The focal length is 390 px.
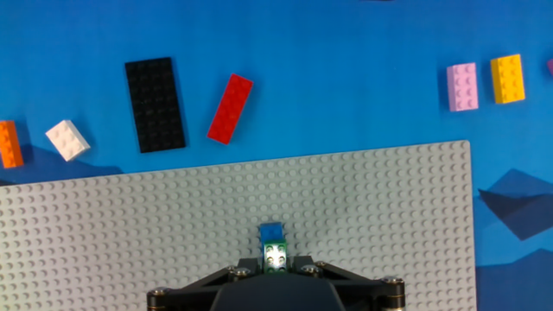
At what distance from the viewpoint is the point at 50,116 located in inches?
10.89

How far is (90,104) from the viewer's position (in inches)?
10.90

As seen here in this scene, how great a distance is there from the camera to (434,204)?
0.949ft

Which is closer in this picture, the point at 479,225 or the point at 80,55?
the point at 80,55

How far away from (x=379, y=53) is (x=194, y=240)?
0.191 metres

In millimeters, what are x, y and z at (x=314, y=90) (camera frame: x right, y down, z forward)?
(25, -51, 281)

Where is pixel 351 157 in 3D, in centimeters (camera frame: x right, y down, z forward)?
(5.2, -0.2, 28.6)

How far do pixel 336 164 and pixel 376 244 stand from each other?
0.068 metres

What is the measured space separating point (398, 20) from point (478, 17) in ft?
0.189

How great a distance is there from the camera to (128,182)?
283 millimetres

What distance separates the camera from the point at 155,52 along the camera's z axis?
0.275 meters

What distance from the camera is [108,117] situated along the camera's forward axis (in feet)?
0.913

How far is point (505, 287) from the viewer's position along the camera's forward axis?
30.3 centimetres

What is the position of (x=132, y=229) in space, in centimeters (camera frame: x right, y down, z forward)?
(-10.7, 5.0, 28.5)

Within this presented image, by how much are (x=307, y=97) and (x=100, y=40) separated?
0.149 meters

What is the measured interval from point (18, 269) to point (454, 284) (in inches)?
12.79

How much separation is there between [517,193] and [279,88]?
7.68 inches

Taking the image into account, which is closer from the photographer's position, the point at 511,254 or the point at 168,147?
the point at 168,147

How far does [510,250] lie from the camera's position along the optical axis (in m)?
0.299

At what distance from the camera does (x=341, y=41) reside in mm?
278
